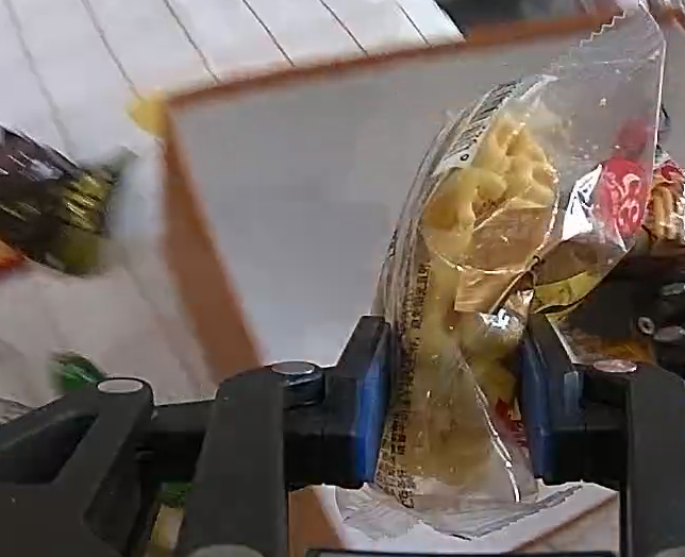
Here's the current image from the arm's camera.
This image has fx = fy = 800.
How much farther into the scene does the open orange box at (288, 246) lie than the point at (417, 381) (m)? Answer in JSON.
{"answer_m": 0.158}

If you measured straight from the table at (54, 1) to the point at (378, 30) with a ruler, what would you get (m)? Answer in JSON.
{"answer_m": 0.219}

Which is more close to camera, the table at (54, 1) or the point at (487, 58)? Answer in JSON.
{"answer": "point at (487, 58)"}

Which is closer: the point at (239, 301), the point at (378, 30)? Answer in JSON.
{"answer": "point at (239, 301)"}

how far away is the point at (267, 189) from the camera in this shot
Use m. Answer in JSON.
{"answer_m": 0.304}

In this picture, how far from the camera is the point at (421, 334) (m)? Answer in JSON.
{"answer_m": 0.135}

